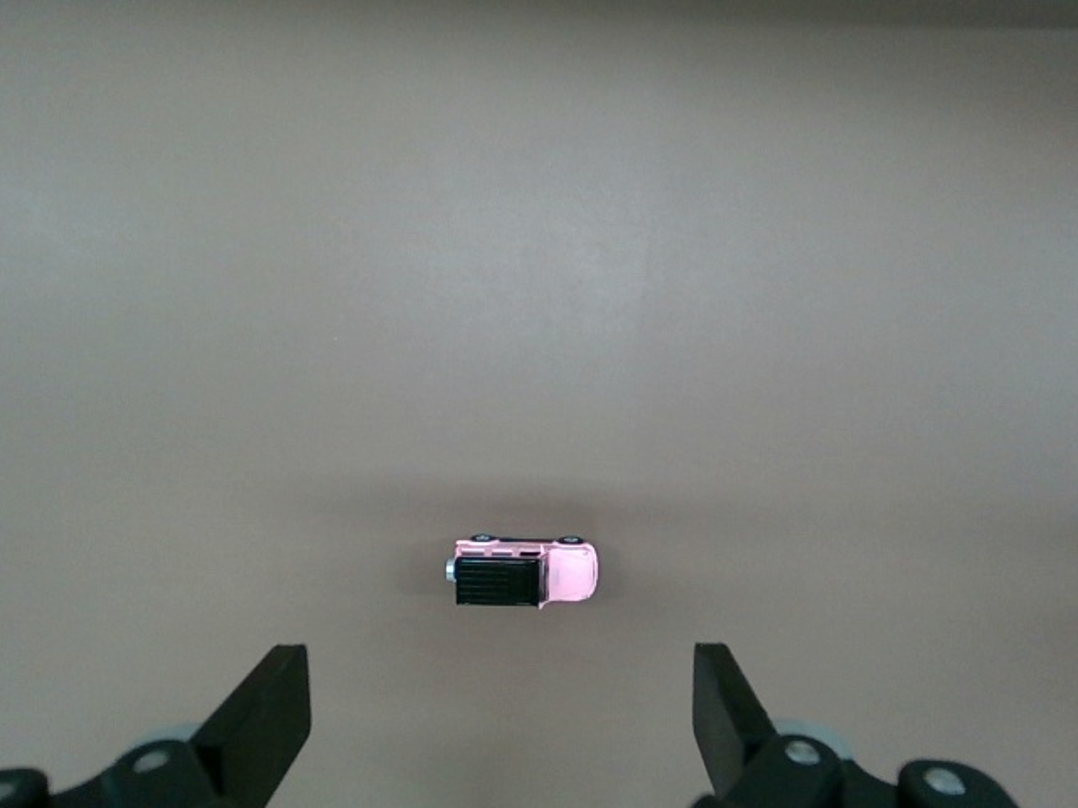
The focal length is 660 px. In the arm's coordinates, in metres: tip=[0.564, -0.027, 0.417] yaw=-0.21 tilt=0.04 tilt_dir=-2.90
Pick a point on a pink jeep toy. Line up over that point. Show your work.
Pink jeep toy: pixel (526, 574)
Where the gripper would land: (552, 429)
Gap right in the image ≈ -0.022 m
Gap up in the image ≈ -0.115 m
Image right, in the arm's axes = (cos(yaw), sin(yaw)) = (cos(-0.21), sin(-0.21)) = (0.978, -0.208)
Image up, in the arm's axes = (-sin(yaw), cos(yaw)) = (0.208, 0.978)
Move = gap right · image right + gap up · image up = -0.022 · (0.978, -0.208) + (-0.115) · (0.208, 0.978) = (-0.045, -0.108) m
New position = tip + move = (0.564, -0.027) + (-0.045, -0.108) = (0.519, -0.135) m
Length of the move = √((-0.045)² + (-0.108)²) = 0.117 m
Lined up before the move (within 0.02 m)? 0.117 ≥ 0.02, so no
